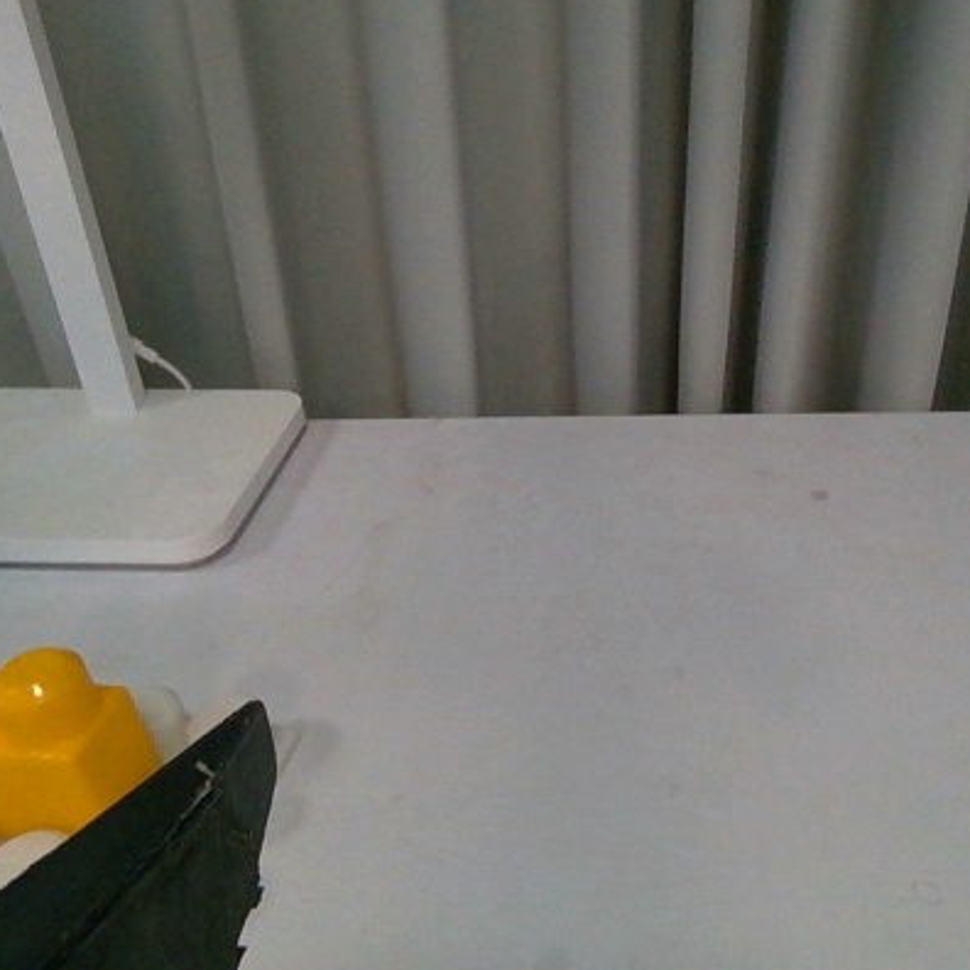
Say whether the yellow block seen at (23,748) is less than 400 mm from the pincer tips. yes
